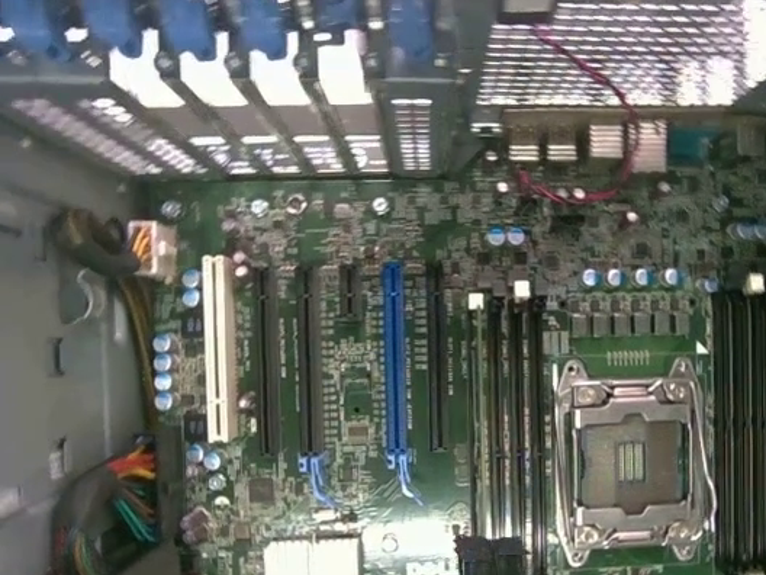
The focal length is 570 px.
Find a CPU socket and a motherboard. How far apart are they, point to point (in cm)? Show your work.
CPU socket: pixel (633, 481), depth ≈ 28.6 cm
Motherboard: pixel (408, 366), depth ≈ 28.1 cm
Gap across the image ≈ 12.6 cm
Depth gap = 28.6 - 28.1 = 0.5 cm
Distance = sqrt(gap across the image^2 + depth gap^2) = sqrt(12.6^2 + 0.5^2) = 12.6 cm
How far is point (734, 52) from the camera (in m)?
0.20
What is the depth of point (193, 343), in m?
0.27
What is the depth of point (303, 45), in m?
0.17
